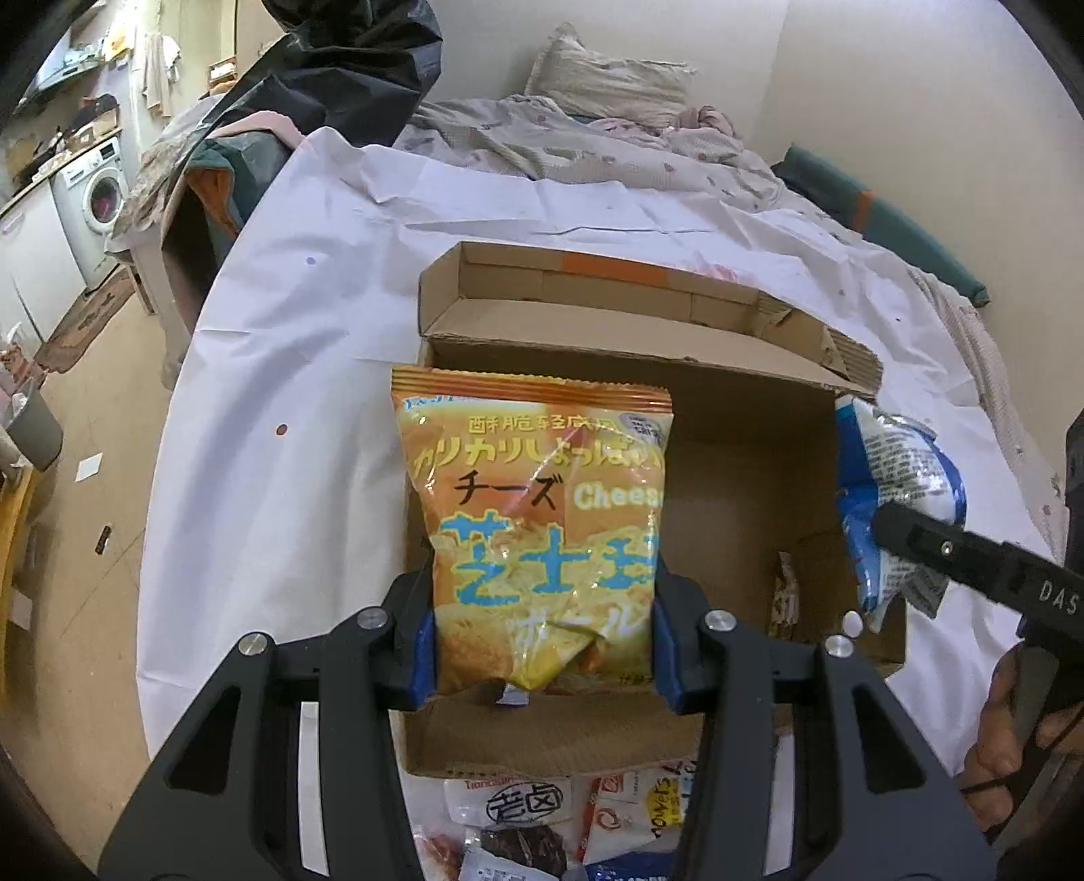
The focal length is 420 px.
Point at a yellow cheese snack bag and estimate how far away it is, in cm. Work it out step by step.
Pixel: (536, 478)
Edge pixels: (427, 529), (657, 548)
Size in pixels = √((657 - 427)² + (548 - 529)²) = 231 px
Real size ≈ 5.2 cm
Depth = focal length · real size / size in pixels = 420 · 5.2 / 231 = 9.5 cm
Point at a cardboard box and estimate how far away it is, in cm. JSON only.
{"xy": [754, 374], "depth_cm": 19.8}
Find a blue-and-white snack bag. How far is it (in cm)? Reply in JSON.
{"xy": [889, 457], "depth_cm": 13.1}
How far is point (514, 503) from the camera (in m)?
0.091
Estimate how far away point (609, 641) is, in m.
0.082
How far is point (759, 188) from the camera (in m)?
0.820
